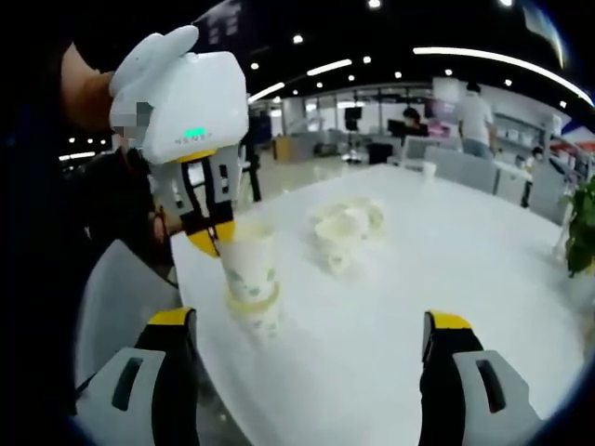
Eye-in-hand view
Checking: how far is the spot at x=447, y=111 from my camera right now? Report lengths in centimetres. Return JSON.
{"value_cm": 192.1}
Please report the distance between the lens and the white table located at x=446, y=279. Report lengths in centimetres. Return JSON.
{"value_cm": 29.3}
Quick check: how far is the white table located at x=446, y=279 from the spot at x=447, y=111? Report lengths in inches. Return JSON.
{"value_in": 116.8}
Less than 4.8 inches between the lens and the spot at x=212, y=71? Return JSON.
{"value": true}
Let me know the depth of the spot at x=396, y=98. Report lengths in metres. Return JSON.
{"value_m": 4.016}
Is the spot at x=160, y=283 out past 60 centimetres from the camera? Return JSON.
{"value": false}
